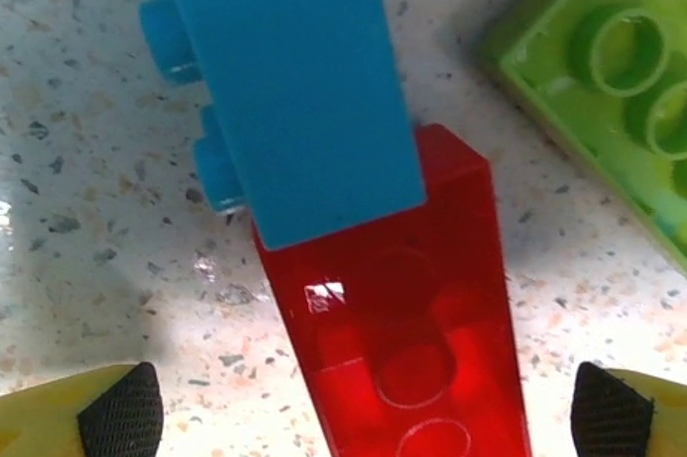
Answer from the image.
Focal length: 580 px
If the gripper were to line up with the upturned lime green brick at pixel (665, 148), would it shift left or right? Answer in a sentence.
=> To line up with the upturned lime green brick at pixel (665, 148), the gripper must shift right.
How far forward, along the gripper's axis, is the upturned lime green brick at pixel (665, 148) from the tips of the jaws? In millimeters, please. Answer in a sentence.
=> To be level with the upturned lime green brick at pixel (665, 148), the gripper must still advance 20mm.
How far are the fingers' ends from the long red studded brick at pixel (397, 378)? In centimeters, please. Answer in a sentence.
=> Measured at the fingertips, my distance to the long red studded brick at pixel (397, 378) is 0.9cm.
